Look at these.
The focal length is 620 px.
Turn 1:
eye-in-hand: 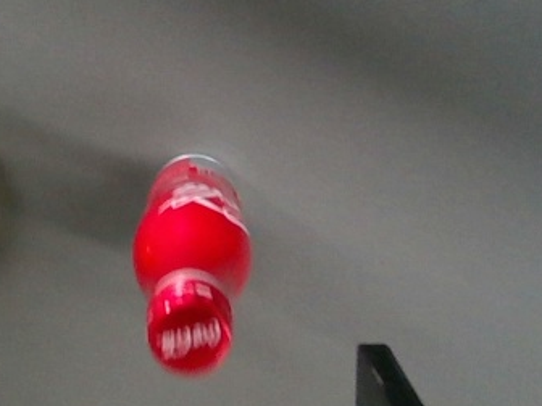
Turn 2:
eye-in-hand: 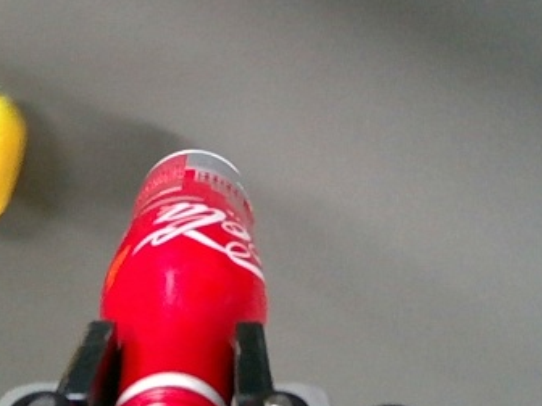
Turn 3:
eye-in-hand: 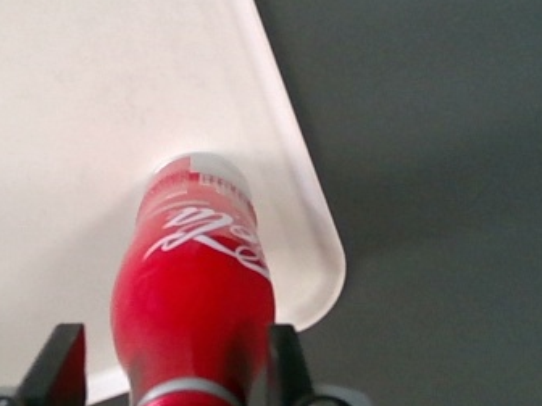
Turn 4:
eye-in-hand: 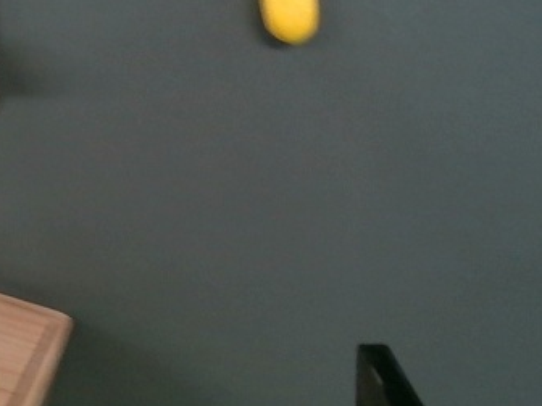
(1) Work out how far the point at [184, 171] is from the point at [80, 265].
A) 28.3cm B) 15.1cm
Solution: B
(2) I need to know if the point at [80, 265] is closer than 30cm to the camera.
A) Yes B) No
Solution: B
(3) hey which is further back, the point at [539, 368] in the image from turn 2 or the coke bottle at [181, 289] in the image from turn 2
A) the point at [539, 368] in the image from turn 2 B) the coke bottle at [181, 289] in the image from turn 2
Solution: A
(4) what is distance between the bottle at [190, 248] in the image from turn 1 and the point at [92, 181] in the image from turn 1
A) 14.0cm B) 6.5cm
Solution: A
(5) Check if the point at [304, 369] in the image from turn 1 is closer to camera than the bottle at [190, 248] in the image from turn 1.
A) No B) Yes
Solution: A
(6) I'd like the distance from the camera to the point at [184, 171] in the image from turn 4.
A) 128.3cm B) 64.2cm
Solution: B
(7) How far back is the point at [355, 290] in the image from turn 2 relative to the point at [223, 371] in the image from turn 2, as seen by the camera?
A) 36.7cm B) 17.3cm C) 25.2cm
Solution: C
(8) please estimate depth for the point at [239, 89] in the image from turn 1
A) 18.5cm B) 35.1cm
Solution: B
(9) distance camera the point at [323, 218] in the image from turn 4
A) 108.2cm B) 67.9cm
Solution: B
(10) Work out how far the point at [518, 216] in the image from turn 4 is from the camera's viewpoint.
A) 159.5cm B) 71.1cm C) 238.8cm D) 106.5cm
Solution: B
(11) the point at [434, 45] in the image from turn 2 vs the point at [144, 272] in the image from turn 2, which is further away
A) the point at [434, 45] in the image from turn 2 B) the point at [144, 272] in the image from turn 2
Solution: A
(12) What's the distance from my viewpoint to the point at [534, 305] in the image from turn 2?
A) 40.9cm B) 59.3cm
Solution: A
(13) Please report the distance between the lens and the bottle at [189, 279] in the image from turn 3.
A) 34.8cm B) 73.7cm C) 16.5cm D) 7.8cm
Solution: C
